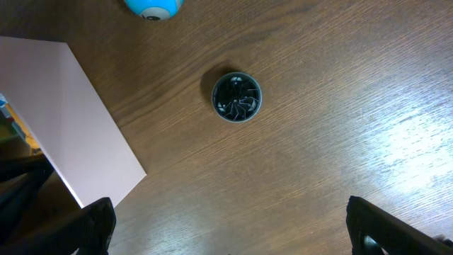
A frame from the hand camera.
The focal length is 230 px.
Q1. The blue ball is how far from the camera?
A1. The range from the camera to the blue ball is 20.4 cm.

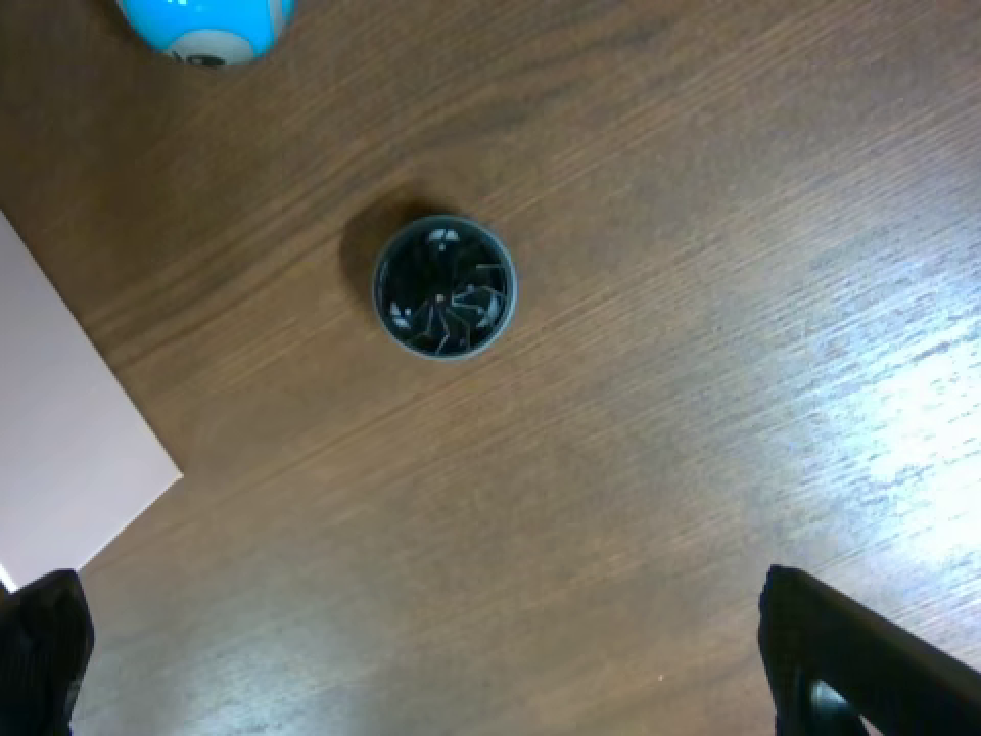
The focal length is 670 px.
Q2. The blue ball is how far from the camera?
A2. The range from the camera to the blue ball is 20.3 cm.

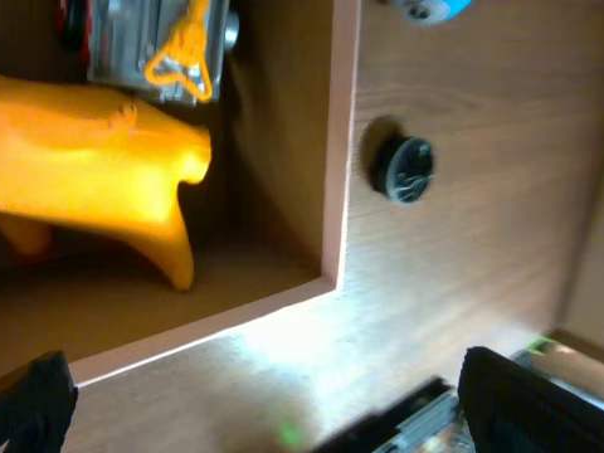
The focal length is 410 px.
Q3. The orange toy animal is how far from the camera?
A3. The range from the camera to the orange toy animal is 14.1 cm.

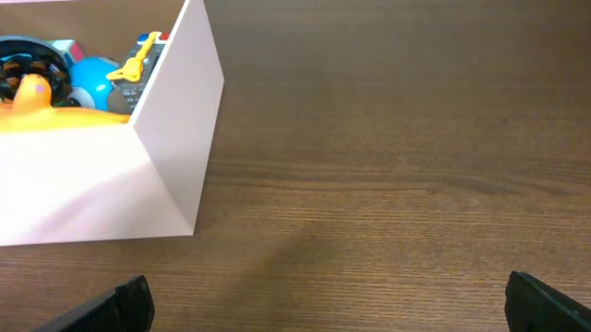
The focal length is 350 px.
Q4. The yellow toy at pixel (27, 115) is how far from the camera?
A4. The range from the camera to the yellow toy at pixel (27, 115) is 23.4 cm.

